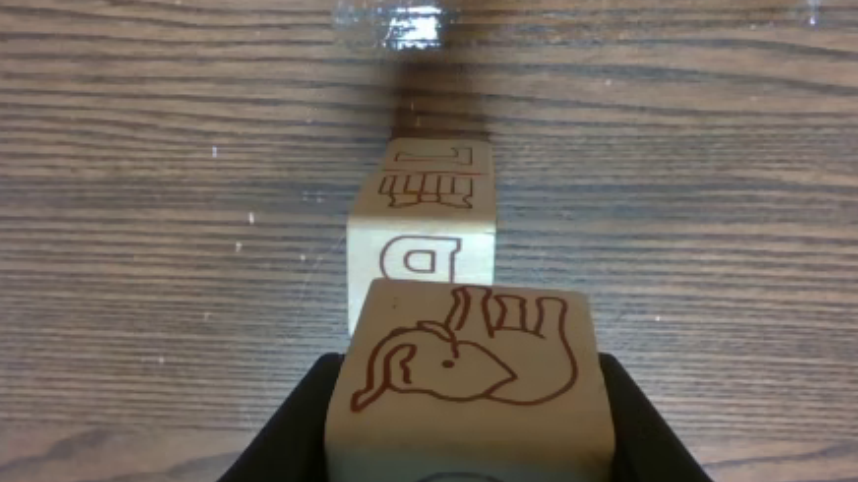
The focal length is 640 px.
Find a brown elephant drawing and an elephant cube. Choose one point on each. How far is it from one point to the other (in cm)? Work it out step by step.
Brown elephant drawing: at (494, 355), depth ~ 8.2 cm
Elephant cube: at (469, 418), depth ~ 7.2 cm
Offset across the image ~ 0.6 cm
Depth offset = 8.2 - 7.2 = 1.0 cm
Straight-line distance = sqrt(offset across the image**2 + depth offset**2) = sqrt(0.6**2 + 1.0**2) = 1.2 cm
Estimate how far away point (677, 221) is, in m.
0.190
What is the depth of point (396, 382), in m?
0.077
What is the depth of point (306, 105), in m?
0.184
